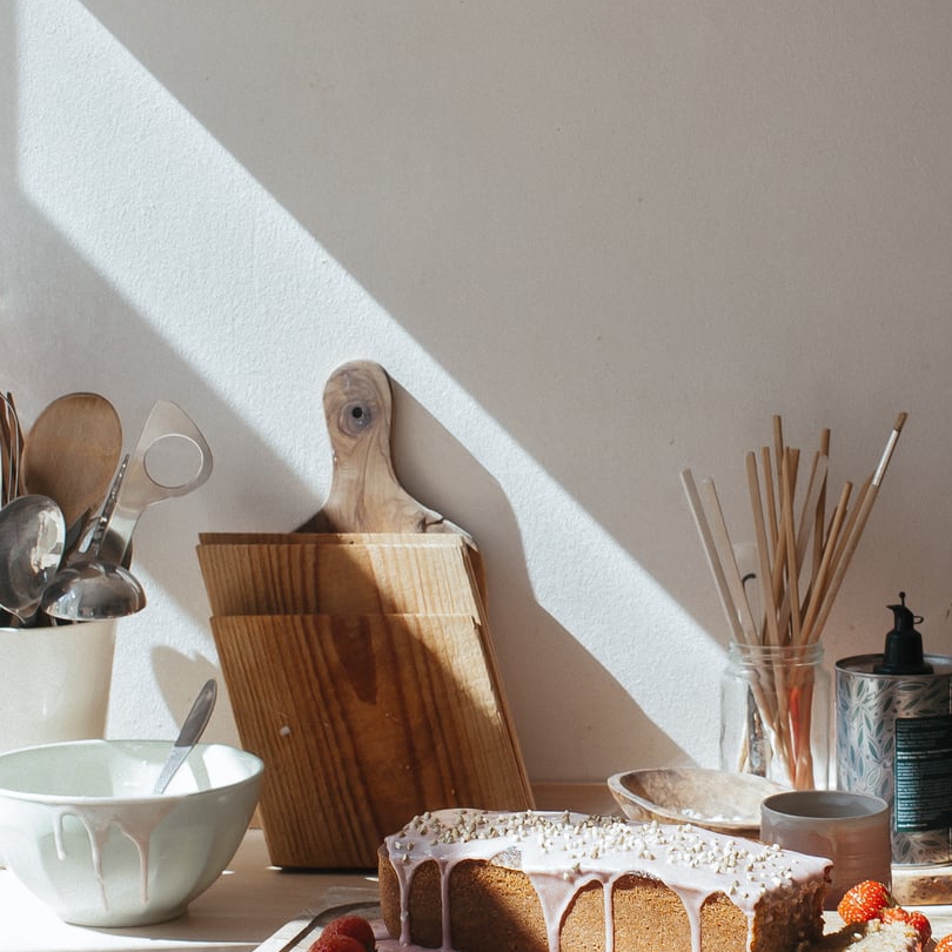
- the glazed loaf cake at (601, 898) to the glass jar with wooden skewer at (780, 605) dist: 0.33 m
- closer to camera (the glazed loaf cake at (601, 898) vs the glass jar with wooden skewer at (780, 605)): The glazed loaf cake
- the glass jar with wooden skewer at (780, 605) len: 0.23 m
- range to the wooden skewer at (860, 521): 1.93 m
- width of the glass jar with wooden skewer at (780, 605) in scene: 0.07 m
